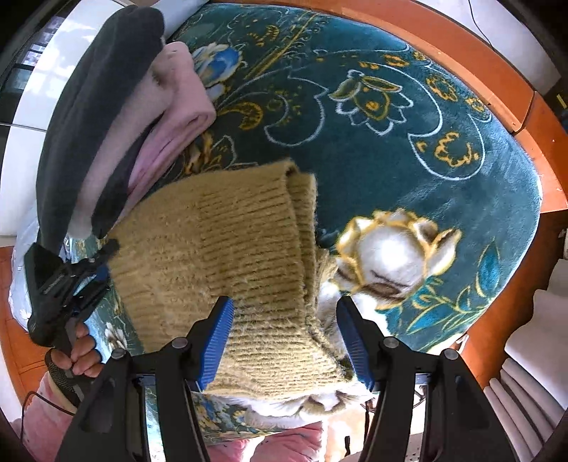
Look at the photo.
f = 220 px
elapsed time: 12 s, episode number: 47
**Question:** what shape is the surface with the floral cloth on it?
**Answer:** it looks round.

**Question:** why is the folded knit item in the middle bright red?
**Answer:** it's not red, it's tan

**Question:** Compare the spot at pixel (355, 350) with the spot at pixel (328, 82): which one is closer to the camera?
**Answer:** spot at pixel (355, 350)

**Question:** Is the spot at pixel (419, 284) less than 10 inches away from where the picture was taken? Yes or no?
**Answer:** yes

**Question:** Hey, which is nearer the camera, the spot at pixel (206, 62) or the teal floral blanket near (408, 149)?
**Answer:** teal floral blanket near (408, 149)

**Question:** How far away does the spot at pixel (223, 424) sit from the point where this was shot, in inches?
**Answer:** 9.3

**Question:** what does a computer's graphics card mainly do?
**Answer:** renders images for the display

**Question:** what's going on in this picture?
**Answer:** a hand-held gripper with blue-tipped fingers is over a folded tan knit item on a teal floral cloth, with more folded fabric nearby and another gripper at the left.

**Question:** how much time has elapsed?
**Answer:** 12 seconds have elapsed.

